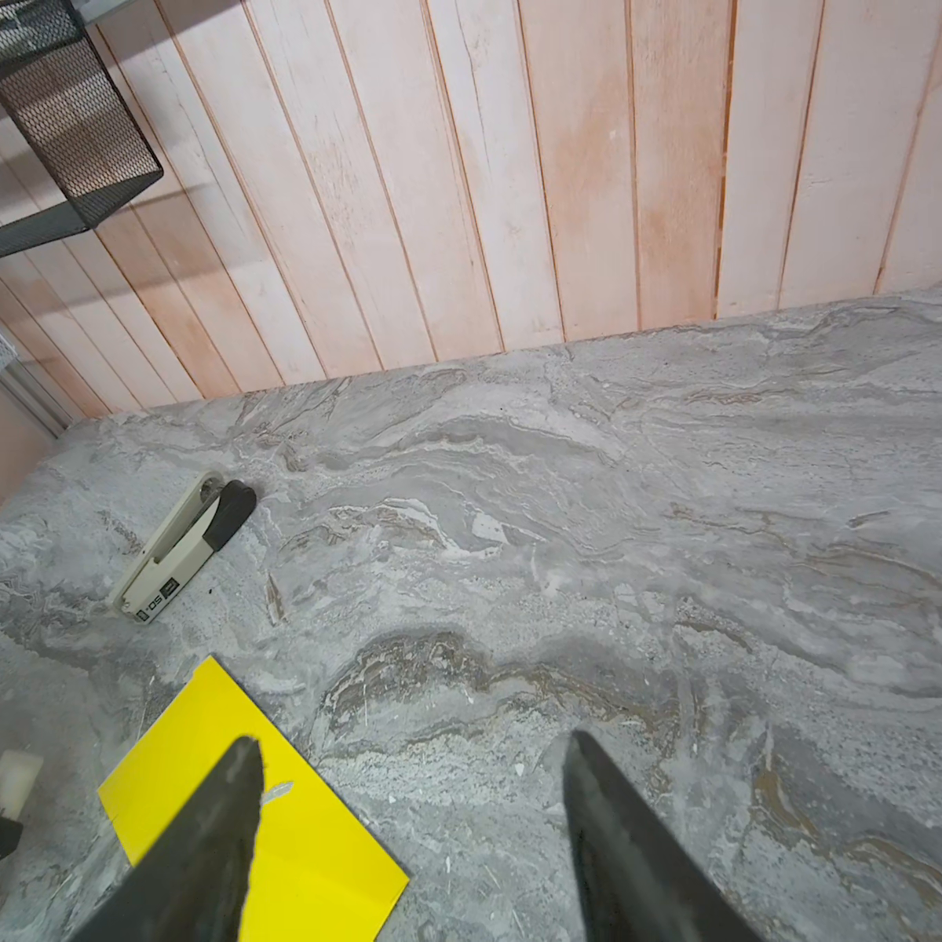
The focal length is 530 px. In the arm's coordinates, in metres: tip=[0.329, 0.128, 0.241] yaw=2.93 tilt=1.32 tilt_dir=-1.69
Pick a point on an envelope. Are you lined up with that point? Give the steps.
Envelope: at (321, 856)
Going straight down, the gripper lands: below the picture
Gap right in the picture ≈ -0.130 m
Gap up in the picture ≈ 0.046 m
Picture right, in the arm's axes = (cos(yaw), sin(yaw)) = (cos(2.93), sin(2.93)) = (-0.978, 0.210)
Picture up, in the arm's axes = (-sin(yaw), cos(yaw)) = (-0.210, -0.978)
Move = gap right × picture right + gap up × picture up = -0.130 × (-0.978, 0.210) + 0.046 × (-0.210, -0.978) = (0.117, -0.072) m
Goal = tip + move = (0.329, 0.128) + (0.117, -0.072) = (0.446, 0.056) m
Length of the move = √(0.117² + (-0.072)²) = 0.137 m
Lined up (within 0.02 m)? 0.137 ≥ 0.02, so no
